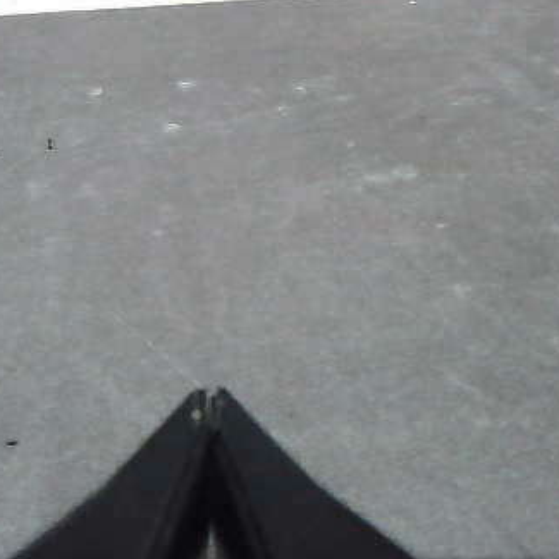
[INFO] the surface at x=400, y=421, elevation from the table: 0 mm.
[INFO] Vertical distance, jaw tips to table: 110 mm.
